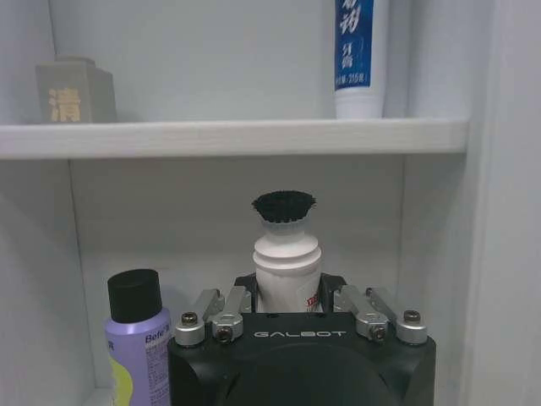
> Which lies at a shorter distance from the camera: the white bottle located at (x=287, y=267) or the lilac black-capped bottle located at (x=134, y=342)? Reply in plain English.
The white bottle.
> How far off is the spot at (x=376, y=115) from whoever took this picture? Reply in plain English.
About 8.1 inches.
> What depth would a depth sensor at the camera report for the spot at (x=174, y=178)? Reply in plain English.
About 10.1 inches from the camera.
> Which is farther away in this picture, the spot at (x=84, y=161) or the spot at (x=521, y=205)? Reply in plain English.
That would be the spot at (x=84, y=161).
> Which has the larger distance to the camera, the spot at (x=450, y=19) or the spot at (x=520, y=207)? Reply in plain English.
the spot at (x=450, y=19)
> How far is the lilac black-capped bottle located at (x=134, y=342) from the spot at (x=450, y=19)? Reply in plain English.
Straight line: 10.5 inches.
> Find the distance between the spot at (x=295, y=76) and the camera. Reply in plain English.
Estimated at 9.0 inches.
